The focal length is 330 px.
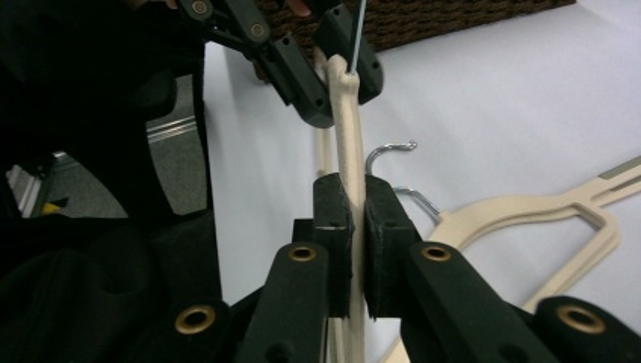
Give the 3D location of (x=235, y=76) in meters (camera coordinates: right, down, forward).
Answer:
(-0.097, -0.120, 0.374)

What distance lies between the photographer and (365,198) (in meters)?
0.10

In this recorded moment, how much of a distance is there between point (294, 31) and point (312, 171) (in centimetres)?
14.8

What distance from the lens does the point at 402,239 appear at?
7.8 cm

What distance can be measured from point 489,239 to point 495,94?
0.15 meters

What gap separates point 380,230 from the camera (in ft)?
0.26

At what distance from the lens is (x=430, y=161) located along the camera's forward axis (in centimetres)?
26.1

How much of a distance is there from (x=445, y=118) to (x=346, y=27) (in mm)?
170

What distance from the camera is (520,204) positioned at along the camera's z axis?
22.3cm

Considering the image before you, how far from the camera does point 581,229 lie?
21.0 centimetres

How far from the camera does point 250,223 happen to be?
247 mm

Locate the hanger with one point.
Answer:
[348,129]

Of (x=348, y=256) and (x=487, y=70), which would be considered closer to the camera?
(x=348, y=256)

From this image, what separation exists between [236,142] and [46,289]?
0.577ft

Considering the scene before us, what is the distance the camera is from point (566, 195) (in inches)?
8.75

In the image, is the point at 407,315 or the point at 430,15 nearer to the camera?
the point at 407,315

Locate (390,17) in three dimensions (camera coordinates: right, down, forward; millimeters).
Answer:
(72, -166, 331)

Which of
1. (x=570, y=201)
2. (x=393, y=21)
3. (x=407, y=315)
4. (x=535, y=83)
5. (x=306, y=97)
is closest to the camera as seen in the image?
(x=407, y=315)
